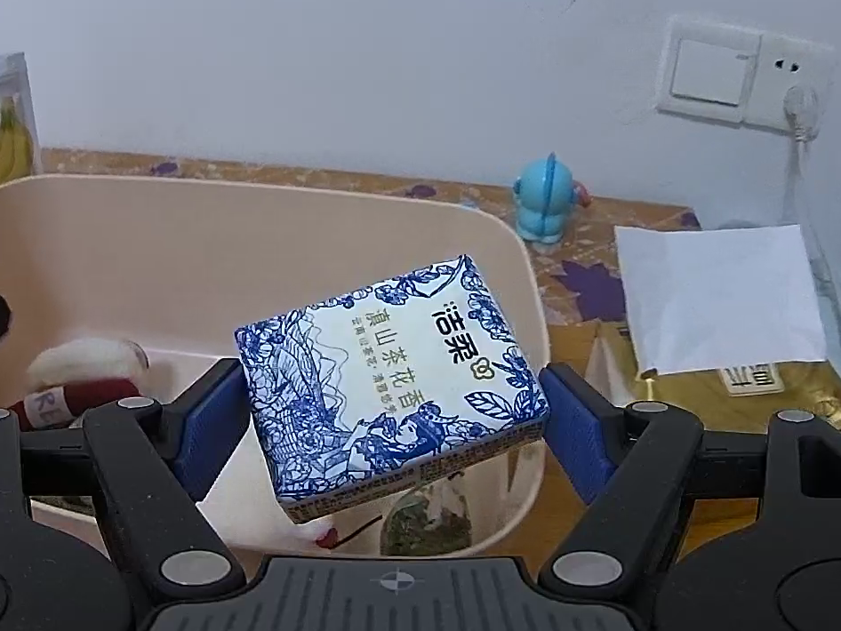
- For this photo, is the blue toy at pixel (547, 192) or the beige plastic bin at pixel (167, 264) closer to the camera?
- That's the beige plastic bin.
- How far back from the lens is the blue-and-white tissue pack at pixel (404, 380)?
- I'd estimate 12.6 cm.
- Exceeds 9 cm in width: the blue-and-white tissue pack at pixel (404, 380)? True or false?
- False
